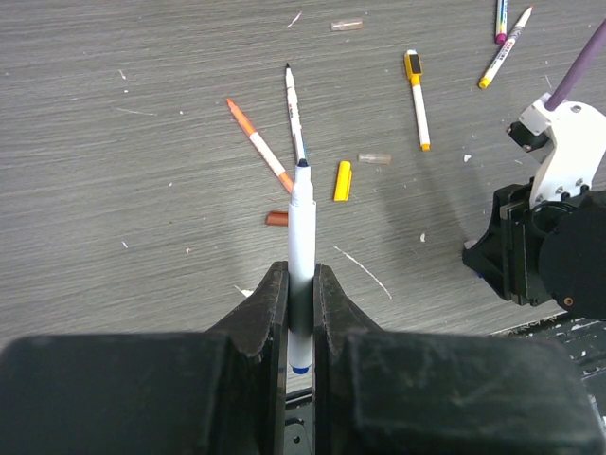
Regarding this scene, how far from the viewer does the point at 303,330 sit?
132 mm

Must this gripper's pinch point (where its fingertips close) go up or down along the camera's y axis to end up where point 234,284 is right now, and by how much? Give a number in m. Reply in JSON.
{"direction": "down", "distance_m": 0.036}

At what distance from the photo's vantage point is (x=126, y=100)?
14.01 inches

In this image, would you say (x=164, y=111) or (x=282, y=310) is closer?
(x=282, y=310)

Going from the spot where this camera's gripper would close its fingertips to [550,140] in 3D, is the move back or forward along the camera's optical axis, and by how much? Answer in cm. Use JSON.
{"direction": "forward", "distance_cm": 10.9}

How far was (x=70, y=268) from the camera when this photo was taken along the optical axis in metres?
0.330

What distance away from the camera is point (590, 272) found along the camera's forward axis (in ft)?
0.696

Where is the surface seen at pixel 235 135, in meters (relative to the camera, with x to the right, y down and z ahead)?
(-0.068, -0.093, 0.369)

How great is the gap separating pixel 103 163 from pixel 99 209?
0.145ft

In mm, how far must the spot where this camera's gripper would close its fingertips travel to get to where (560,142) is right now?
218

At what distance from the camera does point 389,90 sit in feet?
1.326

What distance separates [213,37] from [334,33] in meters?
0.130

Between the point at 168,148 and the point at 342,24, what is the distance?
0.232 m

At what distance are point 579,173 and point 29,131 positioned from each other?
46.4 cm

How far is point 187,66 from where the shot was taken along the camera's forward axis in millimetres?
370

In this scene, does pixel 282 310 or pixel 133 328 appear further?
pixel 133 328

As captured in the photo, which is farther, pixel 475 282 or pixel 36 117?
pixel 475 282

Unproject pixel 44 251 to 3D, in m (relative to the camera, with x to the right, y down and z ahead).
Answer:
(-0.231, 0.020, 0.328)

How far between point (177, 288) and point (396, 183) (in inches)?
9.58

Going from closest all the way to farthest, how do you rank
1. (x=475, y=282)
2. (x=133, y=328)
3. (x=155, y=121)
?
1. (x=133, y=328)
2. (x=155, y=121)
3. (x=475, y=282)

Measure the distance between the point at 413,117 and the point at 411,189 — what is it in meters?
0.081

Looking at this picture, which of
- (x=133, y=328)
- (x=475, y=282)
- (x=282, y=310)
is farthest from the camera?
(x=475, y=282)

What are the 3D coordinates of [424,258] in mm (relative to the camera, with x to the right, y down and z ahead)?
(127, 31, 387)

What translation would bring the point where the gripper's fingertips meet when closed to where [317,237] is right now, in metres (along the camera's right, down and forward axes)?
(0.017, -0.008, 0.221)

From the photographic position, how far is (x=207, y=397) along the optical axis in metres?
0.040

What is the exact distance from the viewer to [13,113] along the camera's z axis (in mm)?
337

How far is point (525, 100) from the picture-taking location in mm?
433
